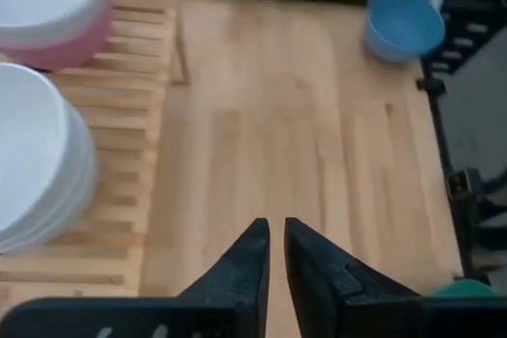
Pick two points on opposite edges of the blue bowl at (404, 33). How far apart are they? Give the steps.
Physical size ≈ 14.9 cm
Edge pixels: (365, 31), (445, 31)
Size in pixels = 445 - 365 = 80 px
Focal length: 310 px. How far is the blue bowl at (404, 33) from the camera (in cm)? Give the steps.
Distance from the camera = focal length × physical size / size in pixels = 310 × 14.9 / 80 = 57.7 cm
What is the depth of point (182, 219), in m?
0.49
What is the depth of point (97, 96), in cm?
36.8
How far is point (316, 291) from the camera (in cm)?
7.0
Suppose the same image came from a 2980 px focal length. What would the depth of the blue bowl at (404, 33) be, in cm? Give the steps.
Distance from the camera = focal length × physical size / size in pixels = 2980 × 14.9 / 80 = 555.0 cm
